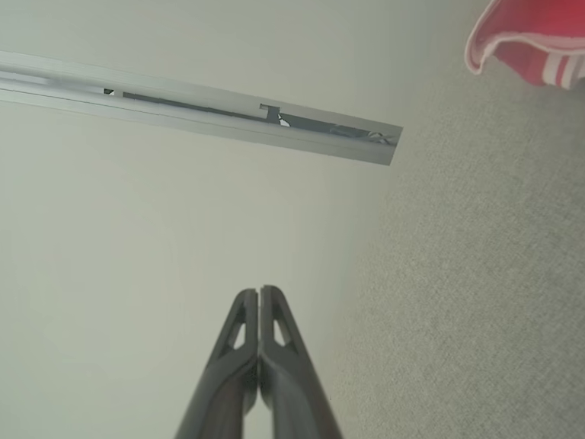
A string stretched from the surface at <499, 48> to the surface at <387, 430> would measure 26.8cm.
The surface at <565, 380> sits 16.2cm from the camera.
Ranking the surface at <574, 286> and the surface at <328, 7> by depth, the farther comes out as the surface at <328, 7>.
From where the picture was taken, the surface at <353, 214> is about 75.4cm away.
The surface at <499, 48> sits 19.1cm from the camera.
As the crow flies, the surface at <328, 7> to the surface at <574, 286> is 57.5cm.
The distance from the camera to the surface at <387, 430> is 29.0cm.
